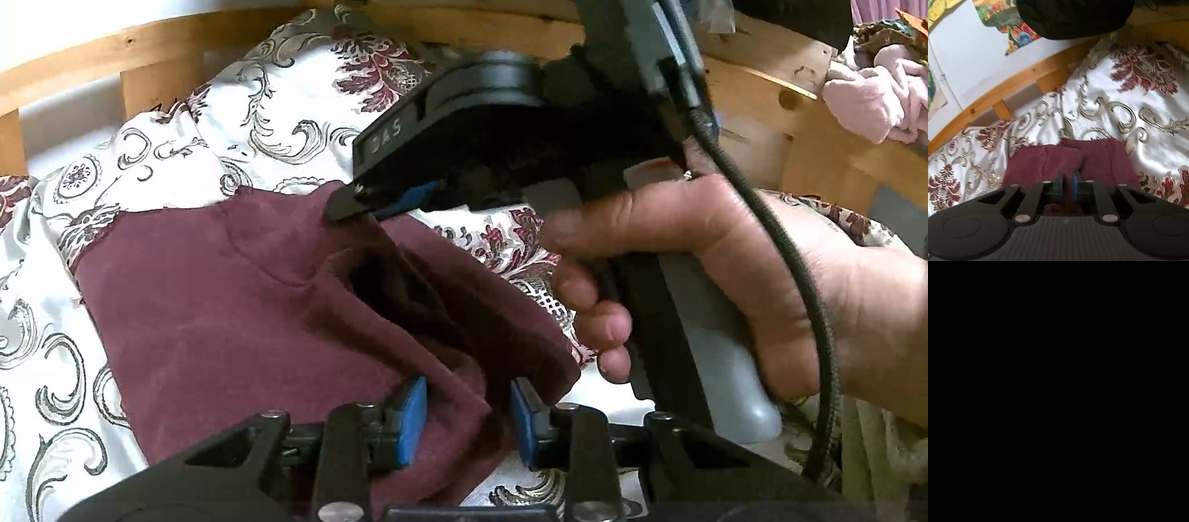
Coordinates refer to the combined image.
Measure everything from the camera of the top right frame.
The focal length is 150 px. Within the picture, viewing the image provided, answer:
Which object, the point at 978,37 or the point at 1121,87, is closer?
the point at 1121,87

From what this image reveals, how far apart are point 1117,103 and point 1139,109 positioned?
0.152 feet

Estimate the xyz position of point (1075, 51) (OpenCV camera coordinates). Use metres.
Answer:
(0.055, -0.272, 0.456)

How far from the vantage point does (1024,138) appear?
38.7 cm

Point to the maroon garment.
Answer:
(1065, 158)

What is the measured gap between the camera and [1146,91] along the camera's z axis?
0.234 metres

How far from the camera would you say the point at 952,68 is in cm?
48.6

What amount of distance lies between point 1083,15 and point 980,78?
1.575 ft

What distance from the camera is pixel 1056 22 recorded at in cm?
23.0

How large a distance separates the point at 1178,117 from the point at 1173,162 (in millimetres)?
92

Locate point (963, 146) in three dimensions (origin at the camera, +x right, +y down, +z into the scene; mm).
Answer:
(-367, 57, 489)

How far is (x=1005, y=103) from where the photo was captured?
0.526 m

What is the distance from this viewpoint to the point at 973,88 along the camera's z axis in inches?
21.26

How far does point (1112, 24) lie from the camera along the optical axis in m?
0.232

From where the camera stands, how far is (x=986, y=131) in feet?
1.746

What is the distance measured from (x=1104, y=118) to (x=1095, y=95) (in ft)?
0.220

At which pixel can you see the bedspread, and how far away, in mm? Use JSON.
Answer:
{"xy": [1155, 130], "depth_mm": 191}

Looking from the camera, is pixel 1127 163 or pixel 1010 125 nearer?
pixel 1127 163

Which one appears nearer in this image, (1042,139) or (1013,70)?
(1042,139)
